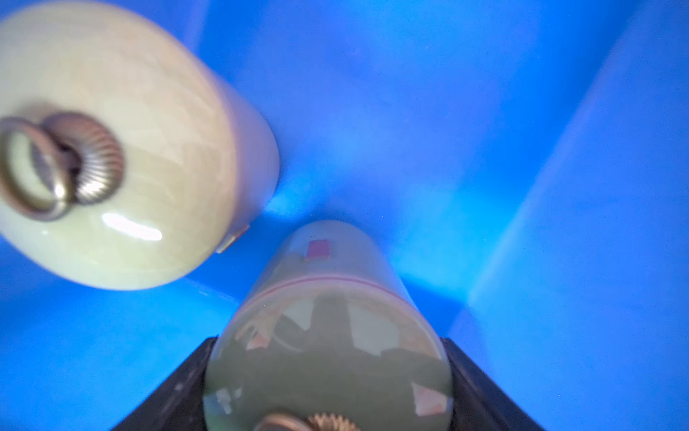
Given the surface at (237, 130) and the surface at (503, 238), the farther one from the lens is the surface at (503, 238).
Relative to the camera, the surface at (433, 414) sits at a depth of 7.0 cm.
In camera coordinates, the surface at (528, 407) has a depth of 13.2 cm.
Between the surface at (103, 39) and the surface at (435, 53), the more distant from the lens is the surface at (435, 53).
